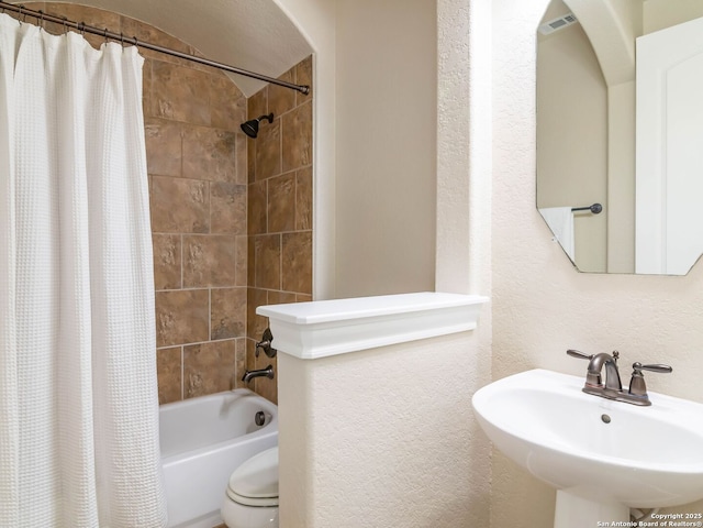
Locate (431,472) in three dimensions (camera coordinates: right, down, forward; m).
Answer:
(0.23, 0.59, 1.11)

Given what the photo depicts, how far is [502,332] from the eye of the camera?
128 cm

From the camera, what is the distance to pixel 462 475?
1.21 metres

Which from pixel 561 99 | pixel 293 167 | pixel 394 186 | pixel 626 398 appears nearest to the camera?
pixel 626 398

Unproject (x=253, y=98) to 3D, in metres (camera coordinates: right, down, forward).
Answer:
(-0.60, -1.02, 2.39)

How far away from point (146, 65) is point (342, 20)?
1076 mm

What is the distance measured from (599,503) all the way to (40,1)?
2.84 metres

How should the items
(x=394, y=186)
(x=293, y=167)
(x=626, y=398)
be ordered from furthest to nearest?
(x=293, y=167) → (x=394, y=186) → (x=626, y=398)

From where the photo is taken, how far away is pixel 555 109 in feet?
3.74

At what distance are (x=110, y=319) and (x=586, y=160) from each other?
146cm

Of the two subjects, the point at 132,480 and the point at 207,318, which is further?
the point at 207,318

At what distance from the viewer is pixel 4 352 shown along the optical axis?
3.39ft

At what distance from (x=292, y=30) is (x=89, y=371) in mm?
1650

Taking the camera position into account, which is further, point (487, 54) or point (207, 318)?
point (207, 318)

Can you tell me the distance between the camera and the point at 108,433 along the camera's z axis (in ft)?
3.92

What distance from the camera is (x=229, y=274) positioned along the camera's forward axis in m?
2.41

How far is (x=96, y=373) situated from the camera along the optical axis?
1.21m

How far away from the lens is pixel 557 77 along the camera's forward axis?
3.72 feet

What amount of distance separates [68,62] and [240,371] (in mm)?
1805

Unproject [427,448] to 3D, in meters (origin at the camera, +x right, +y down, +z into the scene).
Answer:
(0.22, 0.52, 1.10)

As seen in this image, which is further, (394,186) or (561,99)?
(394,186)

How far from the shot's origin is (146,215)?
4.24ft

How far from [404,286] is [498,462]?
693 millimetres
